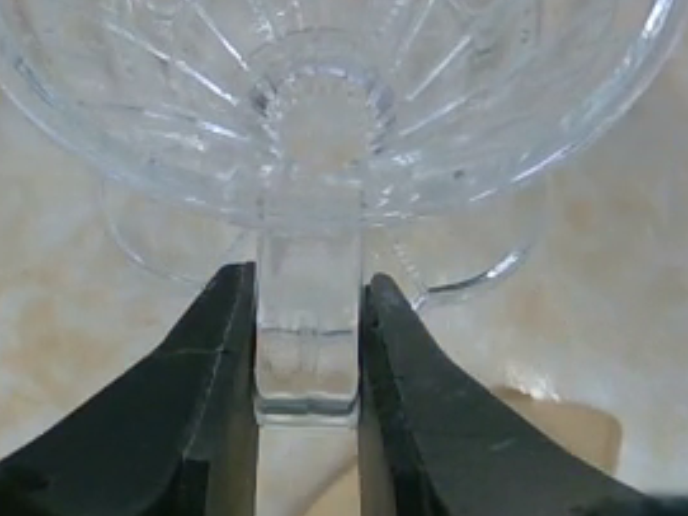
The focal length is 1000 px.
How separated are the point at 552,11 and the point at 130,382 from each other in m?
0.094

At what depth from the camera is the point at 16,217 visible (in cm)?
39.2

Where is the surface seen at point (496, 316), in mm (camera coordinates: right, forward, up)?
(62, 412, -23)

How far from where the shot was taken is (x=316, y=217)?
0.133 metres

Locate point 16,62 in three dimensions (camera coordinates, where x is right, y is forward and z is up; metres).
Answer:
(-0.045, 0.133, 0.027)

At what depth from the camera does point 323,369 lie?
12.5 centimetres

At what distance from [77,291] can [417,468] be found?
0.329 metres

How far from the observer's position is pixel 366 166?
0.145m

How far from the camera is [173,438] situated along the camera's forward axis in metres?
0.086

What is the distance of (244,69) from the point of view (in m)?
0.161

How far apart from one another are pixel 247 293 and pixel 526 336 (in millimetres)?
294

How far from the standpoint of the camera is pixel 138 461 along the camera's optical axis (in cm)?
8.0

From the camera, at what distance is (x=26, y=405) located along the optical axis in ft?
1.234

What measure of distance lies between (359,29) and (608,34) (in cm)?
4.1

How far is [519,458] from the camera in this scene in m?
0.082

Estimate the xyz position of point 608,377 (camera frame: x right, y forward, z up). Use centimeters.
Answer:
(10.7, 41.3, -4.8)
